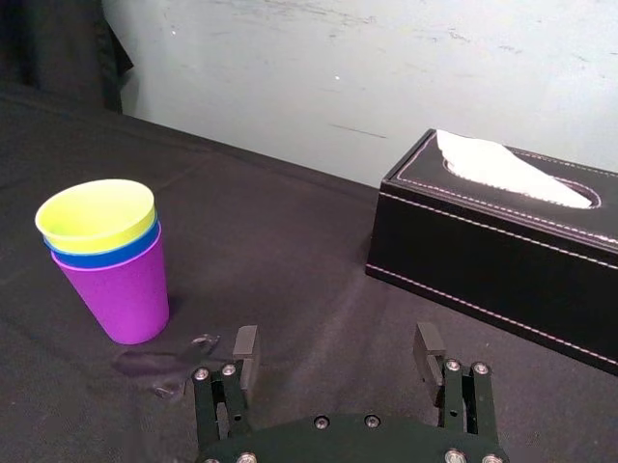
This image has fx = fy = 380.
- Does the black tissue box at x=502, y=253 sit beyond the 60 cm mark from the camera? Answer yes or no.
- No.
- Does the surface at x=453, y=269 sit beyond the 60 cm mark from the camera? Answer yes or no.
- No.
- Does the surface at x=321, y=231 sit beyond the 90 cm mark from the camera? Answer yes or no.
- No.
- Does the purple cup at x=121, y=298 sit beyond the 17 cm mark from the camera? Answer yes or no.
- Yes.
